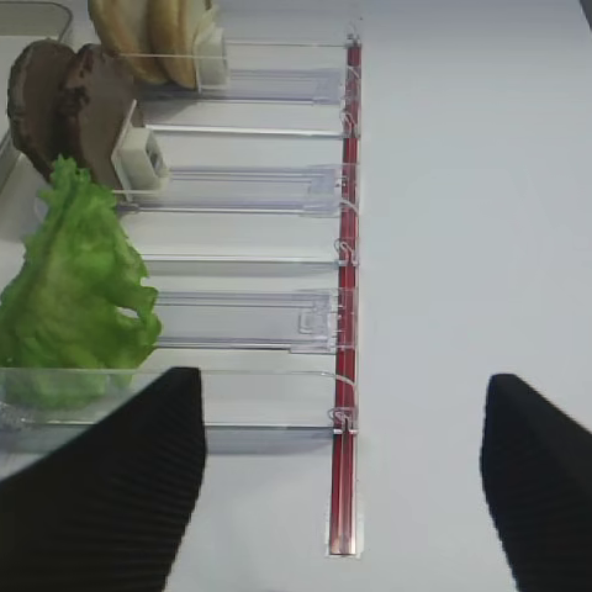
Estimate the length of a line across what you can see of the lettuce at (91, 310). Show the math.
Actual size: about 7.0 cm
Edges: (19, 272), (154, 344)
Apparent size = sqrt((154 - 19)^2 + (344 - 272)^2) = 153 px
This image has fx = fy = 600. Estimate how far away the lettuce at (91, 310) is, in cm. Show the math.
Distance = focal length * actual size / apparent size = 600 * 7.0 / 153 = 27.5 cm
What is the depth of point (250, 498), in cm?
28.4
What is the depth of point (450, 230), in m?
0.386
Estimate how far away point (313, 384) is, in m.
0.319
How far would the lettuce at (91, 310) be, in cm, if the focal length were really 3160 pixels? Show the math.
Distance = focal length * actual size / apparent size = 3160 * 7.0 / 153 = 144.6 cm
